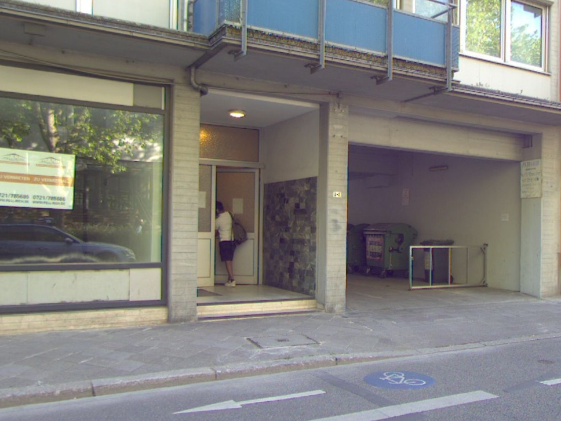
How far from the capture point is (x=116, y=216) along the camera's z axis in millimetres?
11579

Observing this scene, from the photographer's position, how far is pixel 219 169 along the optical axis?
38.3 feet

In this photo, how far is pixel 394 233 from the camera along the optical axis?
1502cm

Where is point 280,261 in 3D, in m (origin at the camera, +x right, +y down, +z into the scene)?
(0.02, 0.91, 10.58)

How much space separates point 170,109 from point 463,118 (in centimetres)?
572

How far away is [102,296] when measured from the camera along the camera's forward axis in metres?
7.96

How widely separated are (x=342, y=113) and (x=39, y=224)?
14632 millimetres

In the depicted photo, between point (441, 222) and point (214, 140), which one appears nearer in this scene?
point (214, 140)

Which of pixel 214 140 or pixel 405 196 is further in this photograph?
pixel 405 196

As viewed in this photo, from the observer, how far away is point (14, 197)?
24.8 feet

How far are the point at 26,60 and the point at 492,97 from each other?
7.35 meters

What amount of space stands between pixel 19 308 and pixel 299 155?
16.5 feet

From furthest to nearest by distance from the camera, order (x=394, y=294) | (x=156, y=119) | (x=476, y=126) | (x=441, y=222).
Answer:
1. (x=441, y=222)
2. (x=476, y=126)
3. (x=394, y=294)
4. (x=156, y=119)

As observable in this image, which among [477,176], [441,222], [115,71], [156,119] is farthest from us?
[441,222]

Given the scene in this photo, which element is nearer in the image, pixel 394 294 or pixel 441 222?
pixel 394 294

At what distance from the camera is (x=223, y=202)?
38.3 ft

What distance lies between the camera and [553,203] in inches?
469

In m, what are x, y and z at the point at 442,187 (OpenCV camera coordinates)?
(4.23, -0.57, 14.63)

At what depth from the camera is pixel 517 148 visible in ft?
40.0

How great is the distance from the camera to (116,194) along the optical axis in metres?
11.7

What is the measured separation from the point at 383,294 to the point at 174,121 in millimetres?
5087

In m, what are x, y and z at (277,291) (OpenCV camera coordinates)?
(-0.03, 1.35, 9.89)

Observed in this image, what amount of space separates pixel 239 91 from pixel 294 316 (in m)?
3.46
